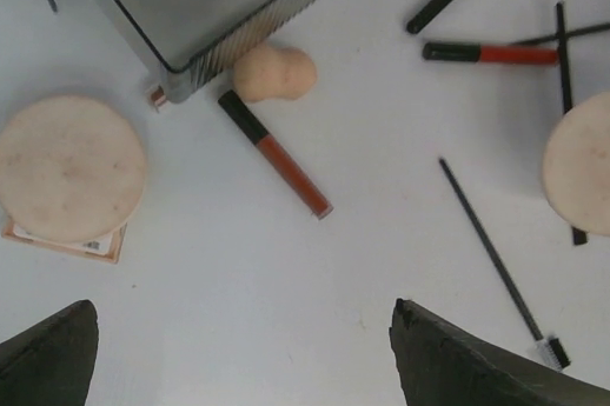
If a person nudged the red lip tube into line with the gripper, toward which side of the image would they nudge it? Left
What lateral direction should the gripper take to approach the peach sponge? Right
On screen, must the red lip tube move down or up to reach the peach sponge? Up
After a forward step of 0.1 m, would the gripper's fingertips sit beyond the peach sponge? No
